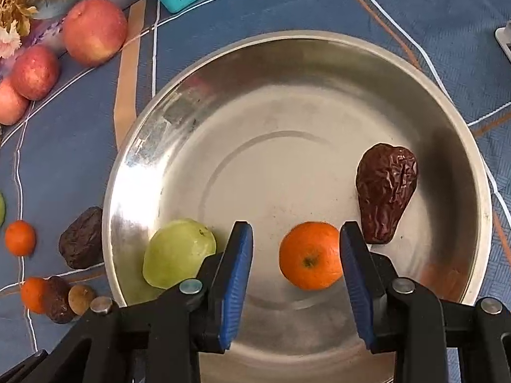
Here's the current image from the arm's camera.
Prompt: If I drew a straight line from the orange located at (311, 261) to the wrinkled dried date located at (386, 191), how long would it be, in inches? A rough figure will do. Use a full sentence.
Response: The vector from the orange located at (311, 261) to the wrinkled dried date located at (386, 191) has a length of 2 inches.

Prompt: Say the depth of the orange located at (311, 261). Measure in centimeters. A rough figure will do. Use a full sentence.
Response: The orange located at (311, 261) sits 14 centimeters from the camera.

